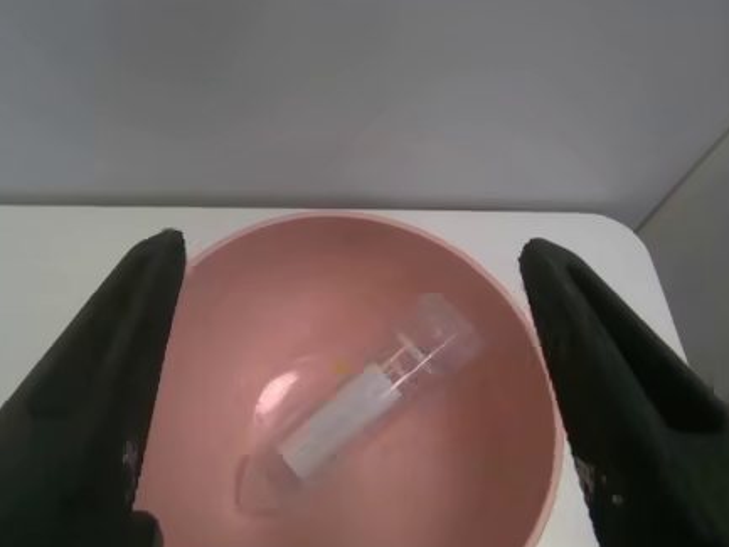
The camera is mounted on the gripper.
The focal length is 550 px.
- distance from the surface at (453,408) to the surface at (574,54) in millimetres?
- Approximately 154 mm.
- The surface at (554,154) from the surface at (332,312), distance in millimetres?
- Approximately 140 mm.
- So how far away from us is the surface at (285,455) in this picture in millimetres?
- 203 mm from the camera.
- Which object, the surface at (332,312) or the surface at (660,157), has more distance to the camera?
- The surface at (660,157) is the farther one.
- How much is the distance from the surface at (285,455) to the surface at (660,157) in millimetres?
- Roughly 239 mm.
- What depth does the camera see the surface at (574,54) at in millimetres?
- Maybe 236 mm.
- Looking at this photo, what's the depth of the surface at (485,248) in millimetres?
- About 308 mm from the camera.
